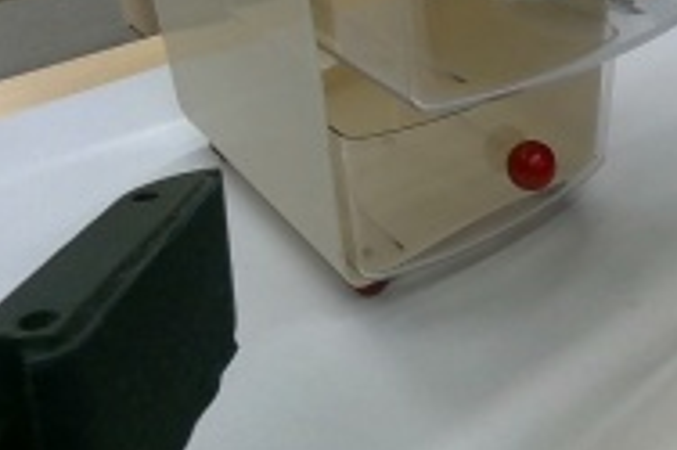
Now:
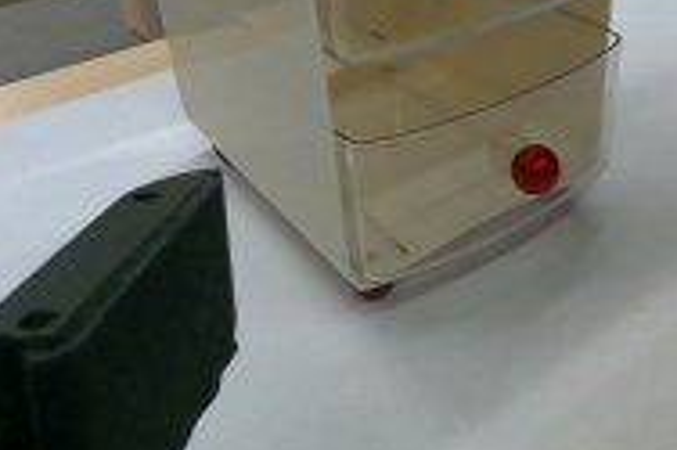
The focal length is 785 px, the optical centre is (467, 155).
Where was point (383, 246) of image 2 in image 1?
[378, 242]
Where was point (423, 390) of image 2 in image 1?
[418, 387]
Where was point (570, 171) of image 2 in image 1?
[566, 167]
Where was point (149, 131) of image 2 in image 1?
[145, 127]
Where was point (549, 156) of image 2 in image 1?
[544, 152]
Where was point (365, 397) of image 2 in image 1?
[360, 394]
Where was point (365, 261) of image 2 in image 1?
[361, 257]
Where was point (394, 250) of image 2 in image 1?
[389, 246]
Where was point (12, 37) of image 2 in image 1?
[9, 33]
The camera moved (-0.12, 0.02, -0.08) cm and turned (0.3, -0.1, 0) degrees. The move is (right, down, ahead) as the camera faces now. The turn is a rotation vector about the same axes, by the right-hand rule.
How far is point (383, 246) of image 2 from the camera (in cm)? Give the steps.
Match in image 1: (378, 242)
Lens distortion: small
Without the rotation = (378, 242) rotated by (-0.3, 0.1, 0) degrees = (379, 246)
Shift in x = 379 - 383 = -4 px, too small to triangulate
Depth ≈ 26.7 cm
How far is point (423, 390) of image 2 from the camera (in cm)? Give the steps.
Match in image 1: (418, 387)
Lens distortion: small
Without the rotation = (418, 387) rotated by (-0.3, 0.1, 0) degrees = (419, 391)
Shift in x = 419 - 423 = -4 px, too small to triangulate
Depth ≈ 26.0 cm
